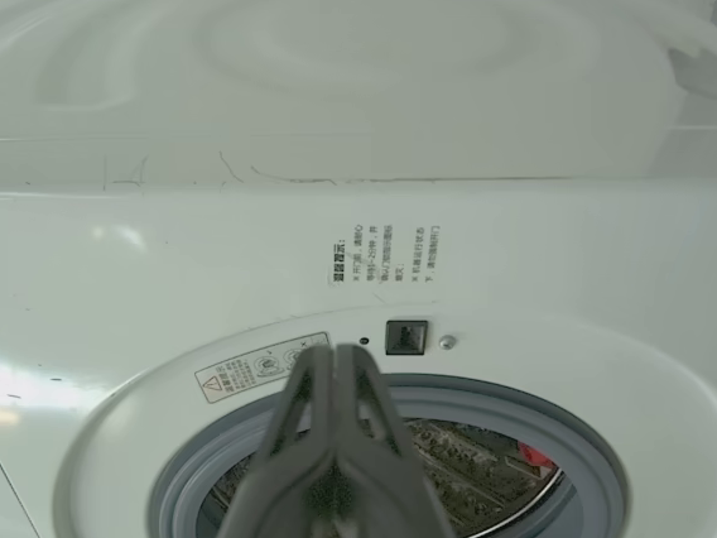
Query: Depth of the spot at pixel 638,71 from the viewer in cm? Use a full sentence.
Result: The camera's distance to the spot at pixel 638,71 comes out to 40.8 cm.
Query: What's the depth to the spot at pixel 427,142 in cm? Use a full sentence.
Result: From the lens, the spot at pixel 427,142 is about 30.3 cm away.
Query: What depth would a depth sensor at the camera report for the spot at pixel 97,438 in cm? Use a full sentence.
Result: The camera's distance to the spot at pixel 97,438 comes out to 36.9 cm.
